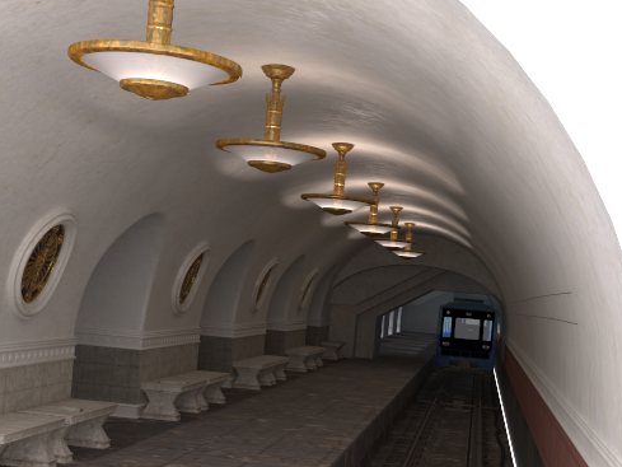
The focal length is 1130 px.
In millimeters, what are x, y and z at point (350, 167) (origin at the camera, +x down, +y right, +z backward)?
(-1029, 622, -17740)

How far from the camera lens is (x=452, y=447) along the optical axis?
2449 cm

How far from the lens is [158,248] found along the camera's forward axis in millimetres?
15764

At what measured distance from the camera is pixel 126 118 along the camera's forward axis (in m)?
11.0

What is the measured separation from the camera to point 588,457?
782 cm

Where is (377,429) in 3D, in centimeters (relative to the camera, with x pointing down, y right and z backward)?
(339, 114, -1934)

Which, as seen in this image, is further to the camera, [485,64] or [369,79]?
[369,79]

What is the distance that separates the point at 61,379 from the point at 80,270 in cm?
128

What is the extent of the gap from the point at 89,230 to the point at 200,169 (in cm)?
206

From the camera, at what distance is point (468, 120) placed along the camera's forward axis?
862 cm

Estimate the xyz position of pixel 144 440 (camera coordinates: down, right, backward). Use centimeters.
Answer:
(256, -205, -1388)

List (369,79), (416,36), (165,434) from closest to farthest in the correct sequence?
(416,36)
(369,79)
(165,434)

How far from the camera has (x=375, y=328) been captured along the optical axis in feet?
121

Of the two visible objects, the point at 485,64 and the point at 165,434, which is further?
the point at 165,434

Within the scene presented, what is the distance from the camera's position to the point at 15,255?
442 inches

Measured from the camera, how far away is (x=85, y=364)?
53.1 ft

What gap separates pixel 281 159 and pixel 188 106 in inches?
71.5

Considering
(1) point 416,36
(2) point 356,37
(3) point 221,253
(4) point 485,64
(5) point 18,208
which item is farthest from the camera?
(3) point 221,253

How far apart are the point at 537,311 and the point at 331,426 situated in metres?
4.13

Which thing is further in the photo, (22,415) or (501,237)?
(501,237)

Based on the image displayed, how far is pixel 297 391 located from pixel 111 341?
6.93 m

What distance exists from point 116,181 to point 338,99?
2.67 metres

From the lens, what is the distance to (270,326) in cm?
2800
